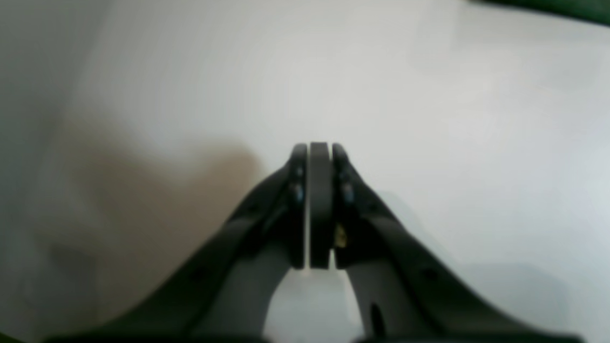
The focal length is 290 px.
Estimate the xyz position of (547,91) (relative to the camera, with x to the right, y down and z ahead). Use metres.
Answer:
(0.117, -0.039, 0.137)

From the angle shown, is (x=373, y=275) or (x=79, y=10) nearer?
(x=373, y=275)

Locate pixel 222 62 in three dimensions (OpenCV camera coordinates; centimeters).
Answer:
(-5.4, -7.1, 19.6)

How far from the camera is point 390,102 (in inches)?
6.28

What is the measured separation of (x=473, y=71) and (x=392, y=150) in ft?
0.18

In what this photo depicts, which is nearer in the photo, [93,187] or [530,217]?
[530,217]

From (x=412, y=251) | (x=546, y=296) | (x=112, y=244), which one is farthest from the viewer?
(x=112, y=244)

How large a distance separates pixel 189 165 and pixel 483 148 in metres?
0.18

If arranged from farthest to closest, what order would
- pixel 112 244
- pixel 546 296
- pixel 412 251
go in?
pixel 112 244
pixel 546 296
pixel 412 251

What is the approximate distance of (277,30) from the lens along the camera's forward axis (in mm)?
184

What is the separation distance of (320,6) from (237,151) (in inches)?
3.97

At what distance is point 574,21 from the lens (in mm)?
135

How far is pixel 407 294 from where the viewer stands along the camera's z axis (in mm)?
56

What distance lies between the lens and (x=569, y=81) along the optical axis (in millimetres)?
134

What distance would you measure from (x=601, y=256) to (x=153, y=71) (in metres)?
0.28

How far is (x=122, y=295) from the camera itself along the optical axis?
216 mm

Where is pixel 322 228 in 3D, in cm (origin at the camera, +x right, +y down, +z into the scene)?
(0.6, 1.8, 9.4)

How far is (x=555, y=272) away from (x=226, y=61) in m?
0.22

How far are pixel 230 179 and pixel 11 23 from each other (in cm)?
24.2

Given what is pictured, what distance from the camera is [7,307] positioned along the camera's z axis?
25.1 cm

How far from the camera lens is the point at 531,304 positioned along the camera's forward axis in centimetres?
13.7

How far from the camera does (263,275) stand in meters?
0.08

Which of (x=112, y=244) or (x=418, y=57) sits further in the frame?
(x=112, y=244)
